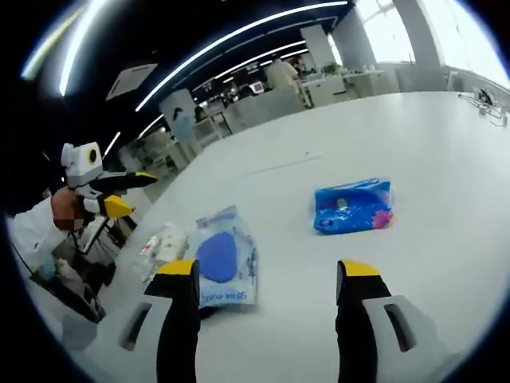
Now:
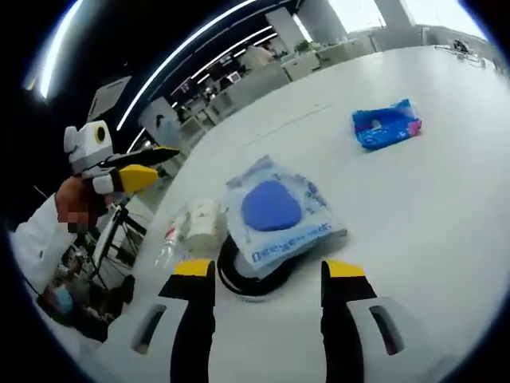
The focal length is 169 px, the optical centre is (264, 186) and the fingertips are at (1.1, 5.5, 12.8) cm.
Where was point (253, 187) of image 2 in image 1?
[213, 233]
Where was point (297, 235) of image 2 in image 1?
[219, 293]
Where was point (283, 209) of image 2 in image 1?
[224, 265]
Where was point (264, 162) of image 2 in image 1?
[230, 212]
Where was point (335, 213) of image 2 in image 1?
[259, 284]
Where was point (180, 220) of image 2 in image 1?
[154, 242]
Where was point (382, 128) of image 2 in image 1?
[347, 211]
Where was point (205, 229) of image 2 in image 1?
[170, 258]
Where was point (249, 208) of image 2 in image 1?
[203, 254]
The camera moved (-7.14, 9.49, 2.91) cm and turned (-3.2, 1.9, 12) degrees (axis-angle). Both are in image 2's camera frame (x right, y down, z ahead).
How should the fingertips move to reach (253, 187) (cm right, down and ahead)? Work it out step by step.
Same point in image 1: (213, 233)
Lens distortion: too large to triangulate
Depth by eye ≈ 29.6 cm
Right of the camera = (x − centre x) × depth ÷ focal length = (253 − 264) × 29.6 ÷ 169 = -1.9 cm
Down from the camera = (y − centre y) × depth ÷ focal length = (187 − 186) × 29.6 ÷ 169 = 0.2 cm
From the fingertips = (right, down, depth) − fingertips = (-1.9, 0.2, 29.6) − (1.1, 5.5, 12.8) = (-3.0, -5.3, 16.8) cm
Would the fingertips close on that exact spot? no
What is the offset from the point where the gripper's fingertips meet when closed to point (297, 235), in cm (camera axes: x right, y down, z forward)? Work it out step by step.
Same point in image 1: (219, 293)
Lens distortion: too large to triangulate
Depth by eye ≈ 17.0 cm
Right of the camera ≈ 3.5 cm
Down from the camera ≈ 5.2 cm
From the fingertips = (right, down, depth) − fingertips = (3.5, 5.2, 17.0) − (1.1, 5.5, 12.8) = (2.4, -0.3, 4.2) cm
Would the fingertips close on that exact spot? no
